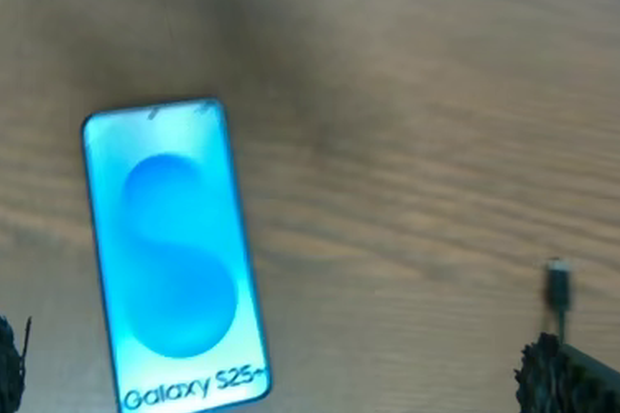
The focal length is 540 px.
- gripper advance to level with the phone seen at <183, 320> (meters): 0.13
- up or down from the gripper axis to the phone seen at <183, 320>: down
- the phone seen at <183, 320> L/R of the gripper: left
